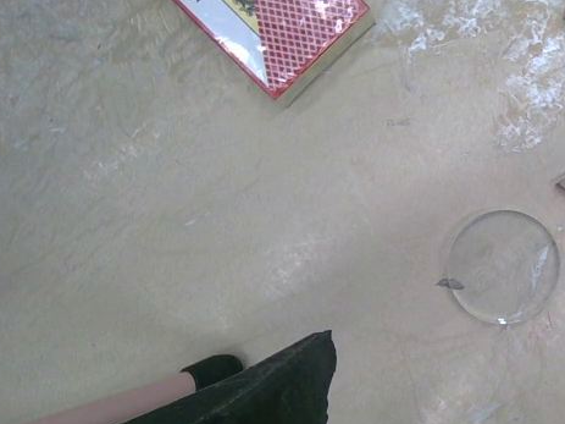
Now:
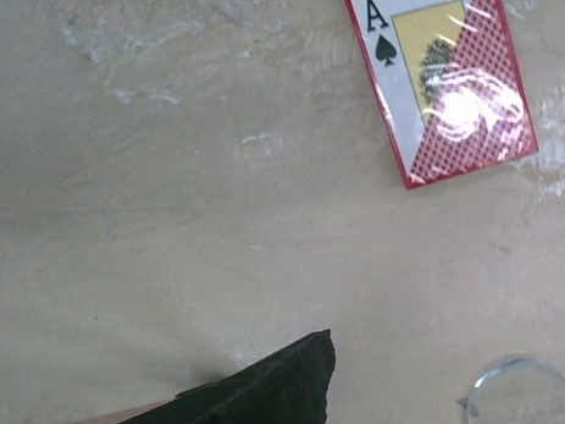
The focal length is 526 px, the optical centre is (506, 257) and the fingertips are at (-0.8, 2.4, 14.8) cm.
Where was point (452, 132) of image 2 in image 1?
[284, 29]
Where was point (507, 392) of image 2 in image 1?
[478, 253]
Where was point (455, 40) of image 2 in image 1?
out of view
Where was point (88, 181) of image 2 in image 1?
[30, 230]
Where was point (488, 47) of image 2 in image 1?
out of view
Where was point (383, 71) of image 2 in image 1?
[198, 6]
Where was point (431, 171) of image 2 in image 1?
[286, 73]
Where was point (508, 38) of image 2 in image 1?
out of view
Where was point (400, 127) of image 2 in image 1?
[238, 46]
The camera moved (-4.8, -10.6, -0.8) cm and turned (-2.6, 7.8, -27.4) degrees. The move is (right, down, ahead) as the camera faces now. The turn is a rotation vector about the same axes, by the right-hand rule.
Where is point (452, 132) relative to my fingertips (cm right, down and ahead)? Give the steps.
In image 1: (284, 29)
Lens distortion: small
Corrected for the turn = (284, 29) rotated by (2.6, -7.8, 27.4) degrees = (341, -114)
Disparity in y = -114 - 132 = -246 px
Pixels from centre = -114 - 257 = -371 px
Depth = (focal length * move down - pixels from centre * move ahead) / disparity = (526 * (-10.6) - (-371) * (-0.8)) / (-246) = (-5575.6 - 296.8) / (-246) = -5872.4 / (-246) = 23.9 cm
Right of the camera = (x - centre x) * depth / focal length = (452 - 506) * 23.9 / 526 = -2.5 cm
Down from the camera = (y - centre y) * depth / focal length = (132 - 257) * 23.9 / 526 = -5.7 cm
Offset = (right, down, depth) - fingertips = (-2.5, -5.7, 23.9) - (-0.8, 2.4, 14.8) = (-1.7, -8.1, 9.1) cm
Between the fingers? no
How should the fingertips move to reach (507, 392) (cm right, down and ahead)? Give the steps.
In image 1: (478, 253)
Lens distortion: small
Corrected for the turn = (478, 253) rotated by (2.6, -7.8, 27.4) degrees = (419, 200)
Disparity in y = 200 - 392 = -192 px
Pixels from centre = 200 - 257 = -57 px
Depth = (focal length * move down - pixels from centre * move ahead) / disparity = (526 * (-10.6) - (-57) * (-0.8)) / (-192) = (-5575.6 - 45.6) / (-192) = -5621.2 / (-192) = 29.3 cm
Right of the camera = (x - centre x) * depth / focal length = (507 - 506) * 29.3 / 526 = 0.1 cm
Down from the camera = (y - centre y) * depth / focal length = (392 - 257) * 29.3 / 526 = 7.5 cm
Offset = (right, down, depth) - fingertips = (0.1, 7.5, 29.3) - (-0.8, 2.4, 14.8) = (0.9, 5.1, 14.5) cm
Between the fingers? no
